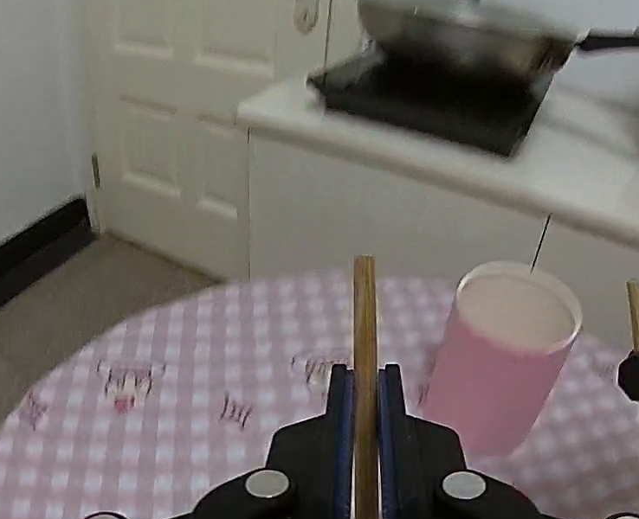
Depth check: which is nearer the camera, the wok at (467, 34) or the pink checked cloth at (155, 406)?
The pink checked cloth
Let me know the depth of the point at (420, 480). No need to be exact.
9 centimetres
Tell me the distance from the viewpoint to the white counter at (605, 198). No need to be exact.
53 centimetres
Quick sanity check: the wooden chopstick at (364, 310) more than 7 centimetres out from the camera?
Yes
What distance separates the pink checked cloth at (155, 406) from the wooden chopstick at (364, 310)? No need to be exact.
27 centimetres
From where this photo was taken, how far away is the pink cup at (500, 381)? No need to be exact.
29 centimetres
